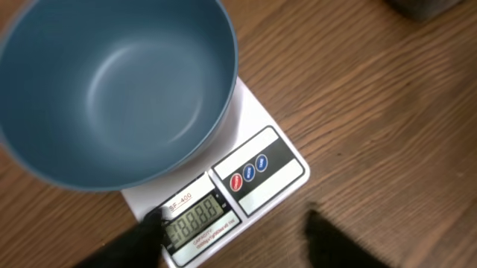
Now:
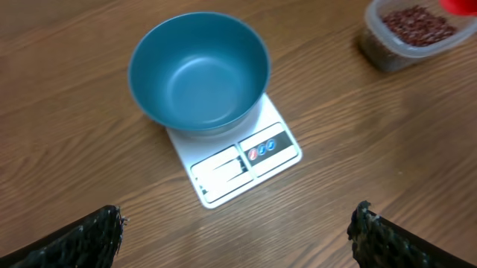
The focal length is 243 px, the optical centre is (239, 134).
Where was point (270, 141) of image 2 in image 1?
[259, 158]
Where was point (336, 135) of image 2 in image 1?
[357, 130]
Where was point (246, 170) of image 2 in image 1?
[229, 208]
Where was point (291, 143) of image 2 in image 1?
[292, 155]
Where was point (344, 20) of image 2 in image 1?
out of view
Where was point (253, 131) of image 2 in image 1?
[233, 146]
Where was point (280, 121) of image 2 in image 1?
[271, 124]
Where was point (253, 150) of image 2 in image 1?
[235, 176]
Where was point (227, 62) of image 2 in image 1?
[177, 43]
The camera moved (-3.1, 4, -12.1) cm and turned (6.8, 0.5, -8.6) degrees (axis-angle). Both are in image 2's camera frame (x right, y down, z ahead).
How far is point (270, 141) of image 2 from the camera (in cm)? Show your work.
Match in image 1: (259, 158)
Lens distortion: small
Corrected for the turn = (259, 158) rotated by (-6.8, -0.5, 8.6) degrees = (251, 190)
Parallax in y = 190 - 141 = 49 px
Pixels from centre = 190 - 134 = 56 px
Depth = (focal length × move down - pixels from centre × move ahead) / parallax = (243 × 4 - 56 × (-12.1)) / 49 = (972 - (-677.6)) / 49 = 1649.6 / 49 = 33.7 cm
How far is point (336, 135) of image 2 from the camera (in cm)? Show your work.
Match in image 1: (357, 130)
Lens distortion: small
Corrected for the turn = (357, 130) rotated by (-6.8, -0.5, 8.6) degrees = (353, 176)
Parallax in y = 176 - 135 = 41 px
Pixels from centre = 176 - 134 = 42 px
Depth = (focal length × move down - pixels from centre × move ahead) / parallax = (243 × 4 - 42 × (-12.1)) / 41 = (972 - (-508.2)) / 41 = 1480.2 / 41 = 36.1 cm
